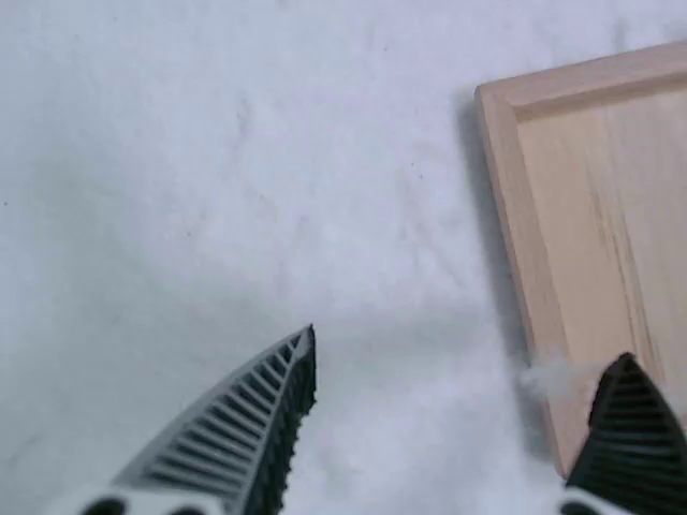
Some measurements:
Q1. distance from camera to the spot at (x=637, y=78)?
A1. Approx. 140 mm.

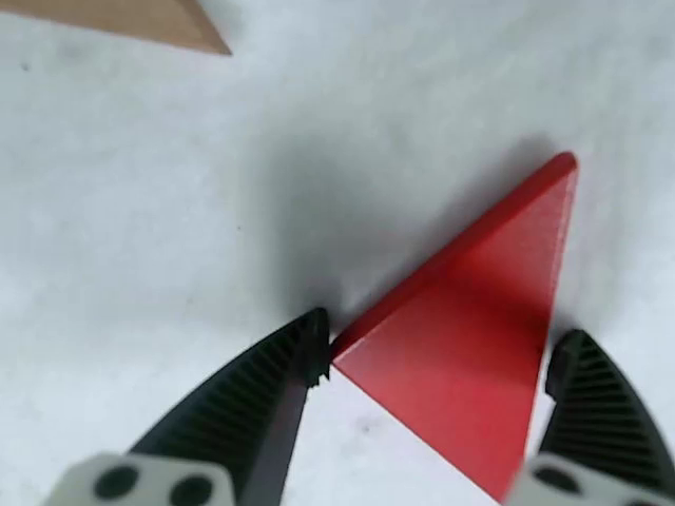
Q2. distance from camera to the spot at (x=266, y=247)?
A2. Approx. 130 mm.

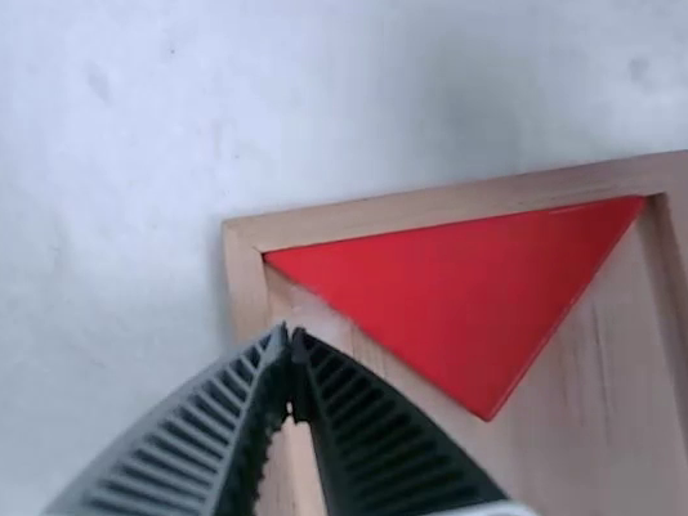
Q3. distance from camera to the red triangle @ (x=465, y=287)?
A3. Approx. 148 mm.

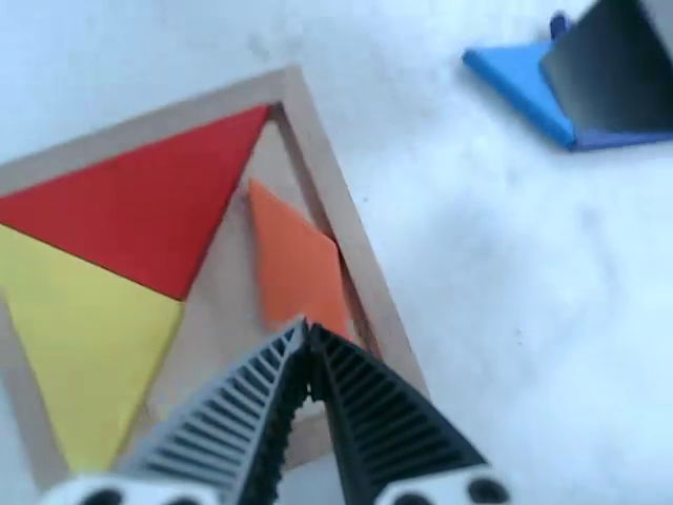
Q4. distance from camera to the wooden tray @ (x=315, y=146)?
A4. Approx. 157 mm.

